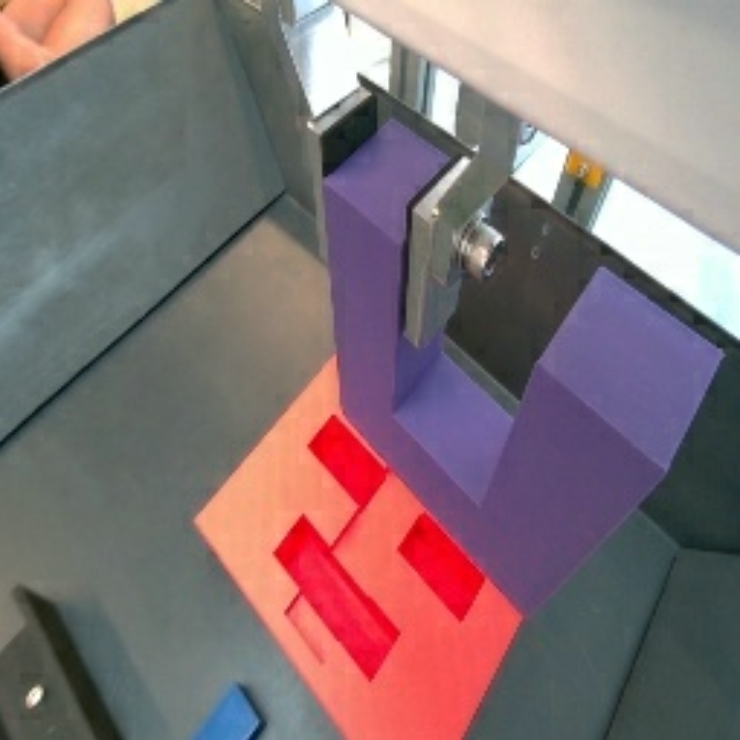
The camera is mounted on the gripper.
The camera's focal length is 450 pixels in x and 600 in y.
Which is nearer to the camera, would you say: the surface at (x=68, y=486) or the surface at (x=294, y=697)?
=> the surface at (x=294, y=697)
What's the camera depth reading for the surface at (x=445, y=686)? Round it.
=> 0.32 metres
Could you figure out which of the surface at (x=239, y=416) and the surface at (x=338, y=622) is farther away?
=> the surface at (x=239, y=416)
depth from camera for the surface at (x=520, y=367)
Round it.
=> 0.46 metres
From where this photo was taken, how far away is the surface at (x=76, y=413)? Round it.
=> 0.46 metres
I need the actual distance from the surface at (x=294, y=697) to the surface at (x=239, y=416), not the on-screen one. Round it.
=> 0.21 metres
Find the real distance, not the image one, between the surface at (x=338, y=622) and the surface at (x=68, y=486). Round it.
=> 0.28 metres
